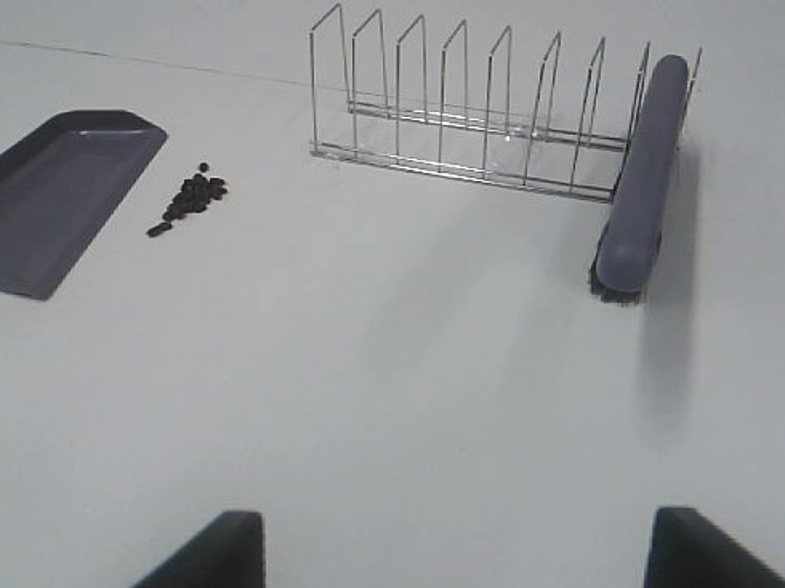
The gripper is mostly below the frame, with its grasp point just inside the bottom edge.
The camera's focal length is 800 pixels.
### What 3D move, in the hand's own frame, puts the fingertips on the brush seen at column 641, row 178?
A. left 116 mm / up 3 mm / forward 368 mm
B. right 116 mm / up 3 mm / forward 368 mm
B.

